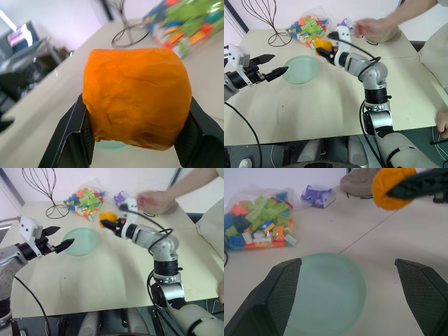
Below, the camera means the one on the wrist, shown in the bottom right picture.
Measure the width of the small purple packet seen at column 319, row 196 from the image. I'd put it at 13.6 centimeters.
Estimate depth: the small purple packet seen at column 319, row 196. About 55.7 centimeters from the camera.
